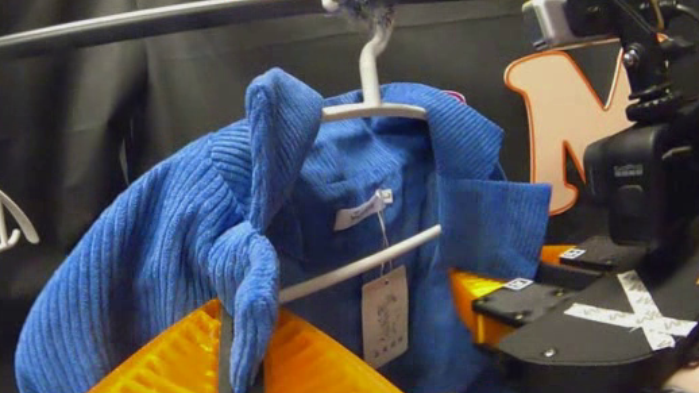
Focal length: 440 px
> Which is at less depth: the blue ribbed jacket near (173, 243) or the black rail near (132, 20)?
The blue ribbed jacket
> Which is at less depth: the spot at (151, 250) or the spot at (605, 118)?
The spot at (151, 250)
> Which is at less depth: the spot at (352, 20) or the spot at (35, 64)?
The spot at (352, 20)
> Which is at less depth: the spot at (157, 373) or the spot at (232, 182)?
The spot at (157, 373)
> Along the viewing direction, how far away is the spot at (351, 43)? Roughly is fine.
682 mm
